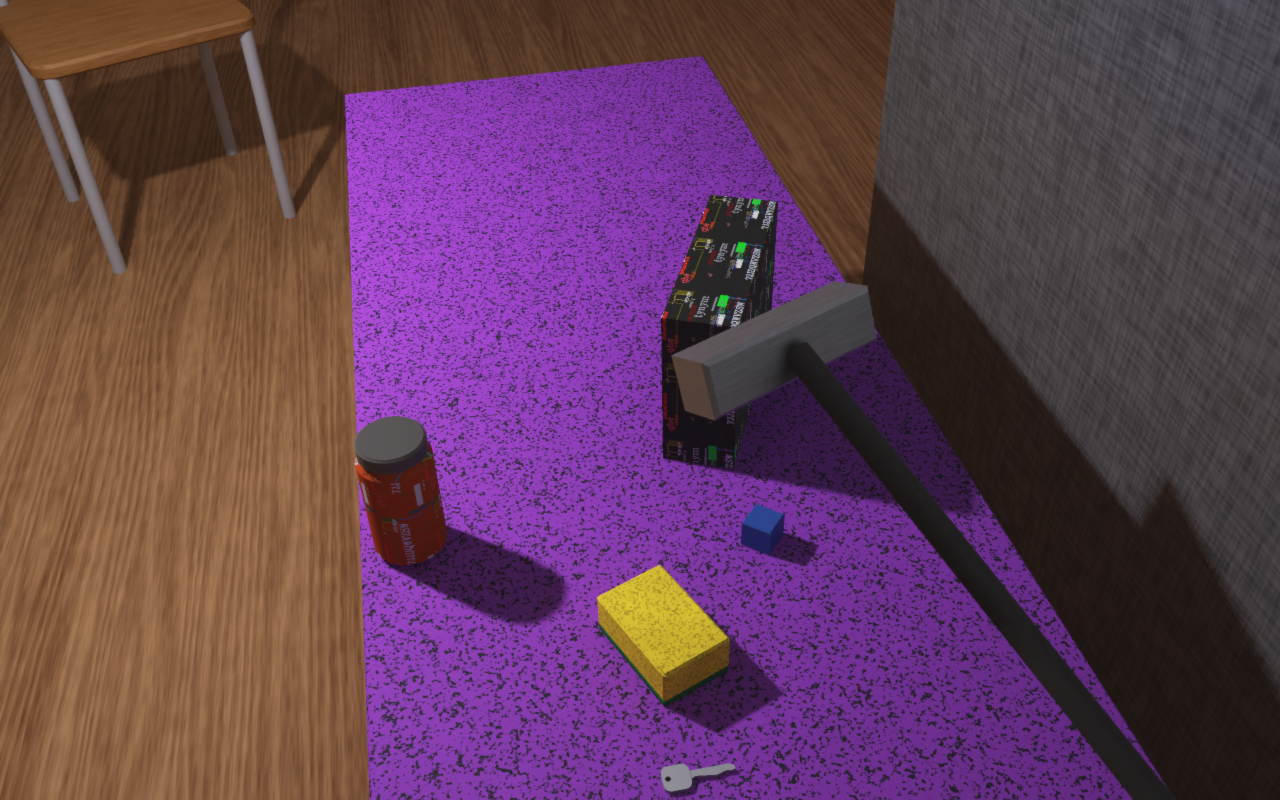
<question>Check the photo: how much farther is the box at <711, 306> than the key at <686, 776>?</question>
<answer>16.8 cm farther.</answer>
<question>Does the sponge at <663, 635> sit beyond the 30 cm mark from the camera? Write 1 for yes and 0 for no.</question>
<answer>1</answer>
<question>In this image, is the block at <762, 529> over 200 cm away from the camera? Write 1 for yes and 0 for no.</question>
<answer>0</answer>
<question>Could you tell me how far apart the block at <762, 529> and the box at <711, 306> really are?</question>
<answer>Best guess: 18.7 cm.</answer>
